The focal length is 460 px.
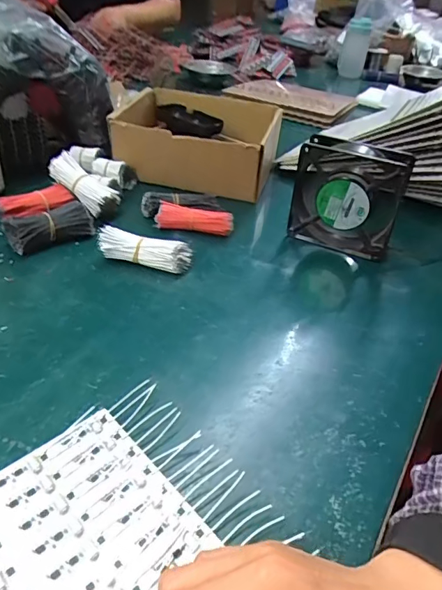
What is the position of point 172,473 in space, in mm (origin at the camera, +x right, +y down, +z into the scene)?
(-33, 121, 311)

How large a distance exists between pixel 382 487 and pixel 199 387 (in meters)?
0.151

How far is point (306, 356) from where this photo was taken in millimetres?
404

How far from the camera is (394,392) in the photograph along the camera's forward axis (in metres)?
0.383

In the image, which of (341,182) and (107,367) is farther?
(341,182)

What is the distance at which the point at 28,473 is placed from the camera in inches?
11.82

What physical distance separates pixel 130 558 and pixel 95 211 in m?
0.416

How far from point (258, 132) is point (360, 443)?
56.7 centimetres

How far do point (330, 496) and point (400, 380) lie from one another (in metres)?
0.135

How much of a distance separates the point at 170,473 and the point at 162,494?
0.055 ft

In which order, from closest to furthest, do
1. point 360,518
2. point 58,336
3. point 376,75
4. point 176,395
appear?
point 360,518
point 176,395
point 58,336
point 376,75

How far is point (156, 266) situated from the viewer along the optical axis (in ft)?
1.637

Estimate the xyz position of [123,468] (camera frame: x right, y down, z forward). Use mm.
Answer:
(-65, 117, 308)

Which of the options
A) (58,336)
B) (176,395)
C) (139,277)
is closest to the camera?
(176,395)

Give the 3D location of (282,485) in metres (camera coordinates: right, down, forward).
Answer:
(0.042, 0.128, 0.309)

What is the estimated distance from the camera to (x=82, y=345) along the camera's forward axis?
0.403 m

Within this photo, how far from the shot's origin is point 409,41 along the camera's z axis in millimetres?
1682

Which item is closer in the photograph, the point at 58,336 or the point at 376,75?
the point at 58,336

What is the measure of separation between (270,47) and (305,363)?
4.744 feet

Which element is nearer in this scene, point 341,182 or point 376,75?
point 341,182

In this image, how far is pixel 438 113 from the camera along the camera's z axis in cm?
57.7

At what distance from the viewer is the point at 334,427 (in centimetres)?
34.9

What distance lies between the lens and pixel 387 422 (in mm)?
356
